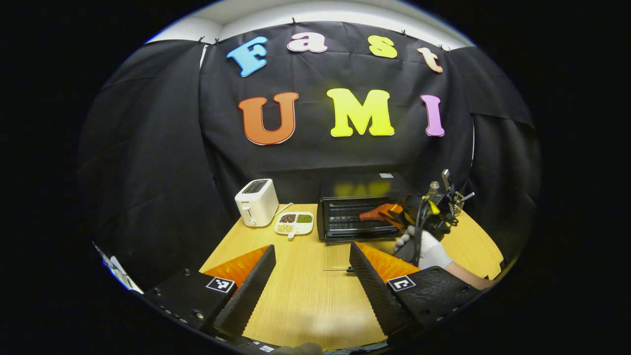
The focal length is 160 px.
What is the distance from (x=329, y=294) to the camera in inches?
11.75

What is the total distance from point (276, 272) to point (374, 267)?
0.392 meters

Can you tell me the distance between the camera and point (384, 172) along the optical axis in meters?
0.749

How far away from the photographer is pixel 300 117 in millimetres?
691

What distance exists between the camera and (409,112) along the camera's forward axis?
2.149ft

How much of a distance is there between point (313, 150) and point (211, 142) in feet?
1.781

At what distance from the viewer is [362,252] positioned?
0.120 meters

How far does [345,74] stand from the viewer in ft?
1.996

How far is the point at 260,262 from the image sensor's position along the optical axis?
0.348ft

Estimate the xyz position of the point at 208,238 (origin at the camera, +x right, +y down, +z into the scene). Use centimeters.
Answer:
(-59.5, 36.5, 68.5)

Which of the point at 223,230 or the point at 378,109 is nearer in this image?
the point at 378,109

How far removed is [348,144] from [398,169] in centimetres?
30.3

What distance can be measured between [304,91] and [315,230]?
70.2cm

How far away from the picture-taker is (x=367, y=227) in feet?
1.606

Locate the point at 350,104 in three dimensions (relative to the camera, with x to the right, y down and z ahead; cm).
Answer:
(17.7, -42.2, 66.4)

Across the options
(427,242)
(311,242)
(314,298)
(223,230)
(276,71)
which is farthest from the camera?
(223,230)

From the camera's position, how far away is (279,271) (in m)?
0.381

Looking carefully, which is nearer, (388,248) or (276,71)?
(388,248)

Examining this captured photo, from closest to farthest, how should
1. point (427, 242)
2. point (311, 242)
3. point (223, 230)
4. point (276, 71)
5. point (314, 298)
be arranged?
point (427, 242) → point (314, 298) → point (311, 242) → point (276, 71) → point (223, 230)

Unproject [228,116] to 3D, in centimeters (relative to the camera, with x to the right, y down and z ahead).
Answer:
(-43.8, -37.8, 65.7)

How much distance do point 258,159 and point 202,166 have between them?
31.1 centimetres

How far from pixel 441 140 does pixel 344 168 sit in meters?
0.621

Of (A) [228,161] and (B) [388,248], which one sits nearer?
(B) [388,248]
